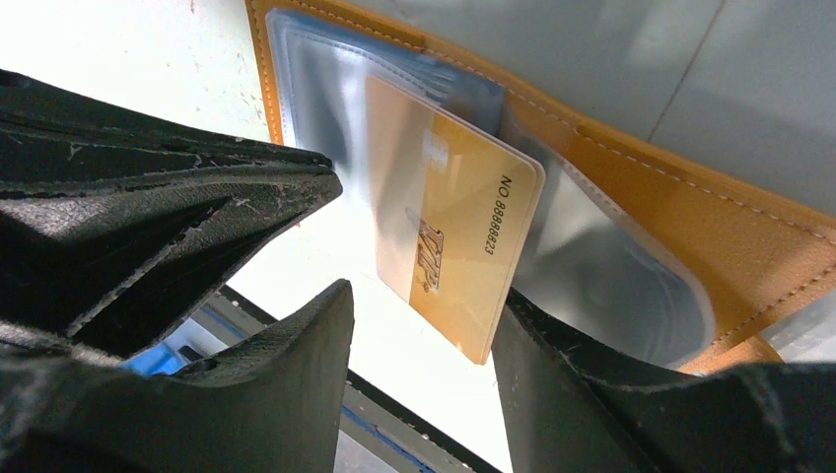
(1) If the items were listed from top to bottom as they appear in the image, would the gold credit card located at (456,184) come after the wallet located at (671,258)?
Solution: no
(2) If I exchange the positions of the gold credit card located at (456,184) and the wallet located at (671,258), which way does the wallet located at (671,258) travel in this photo, left or right?
Solution: left
(3) Turn this picture upside down. Is the gold credit card located at (456,184) then on the left or right of the wallet located at (671,258)?
Solution: right
